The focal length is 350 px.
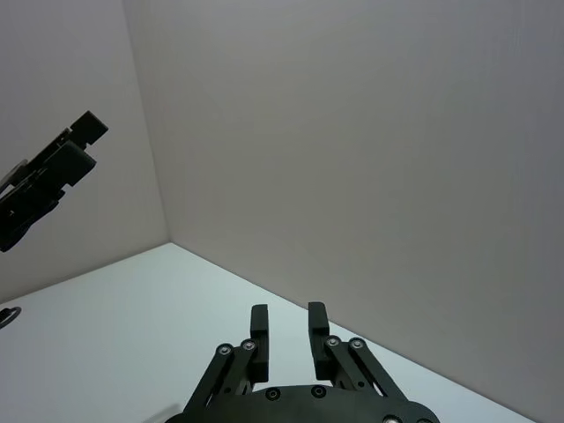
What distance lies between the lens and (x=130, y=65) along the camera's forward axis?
2.569 ft

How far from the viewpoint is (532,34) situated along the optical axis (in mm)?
265

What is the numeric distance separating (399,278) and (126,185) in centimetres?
68.1

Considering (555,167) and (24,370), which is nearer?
(555,167)

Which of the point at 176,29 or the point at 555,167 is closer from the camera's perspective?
the point at 555,167

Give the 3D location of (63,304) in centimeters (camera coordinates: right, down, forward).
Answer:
(-44.2, 19.0, 70.3)

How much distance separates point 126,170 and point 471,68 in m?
0.759

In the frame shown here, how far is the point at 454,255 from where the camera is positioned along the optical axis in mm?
376

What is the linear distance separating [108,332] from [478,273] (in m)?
0.574

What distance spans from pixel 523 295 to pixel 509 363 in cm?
8.7

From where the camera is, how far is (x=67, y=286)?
2.525ft

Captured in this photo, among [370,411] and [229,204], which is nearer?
[370,411]

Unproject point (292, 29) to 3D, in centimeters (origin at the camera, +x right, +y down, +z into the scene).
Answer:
(1.5, -23.2, 43.9)

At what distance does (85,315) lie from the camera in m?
0.654

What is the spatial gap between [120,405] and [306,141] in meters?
0.432

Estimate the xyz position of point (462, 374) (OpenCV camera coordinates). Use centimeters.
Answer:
(22.0, 19.6, 41.5)

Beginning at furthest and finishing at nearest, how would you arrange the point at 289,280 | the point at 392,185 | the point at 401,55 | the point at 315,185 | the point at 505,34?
the point at 289,280, the point at 315,185, the point at 392,185, the point at 401,55, the point at 505,34

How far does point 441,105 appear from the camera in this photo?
0.334 metres

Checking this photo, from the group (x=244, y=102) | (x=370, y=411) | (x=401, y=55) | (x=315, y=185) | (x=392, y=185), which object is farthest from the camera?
(x=244, y=102)

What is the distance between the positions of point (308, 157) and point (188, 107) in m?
0.320

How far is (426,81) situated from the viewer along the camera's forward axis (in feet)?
1.105

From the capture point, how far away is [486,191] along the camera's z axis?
33.1 cm

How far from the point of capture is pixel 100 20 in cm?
72.3
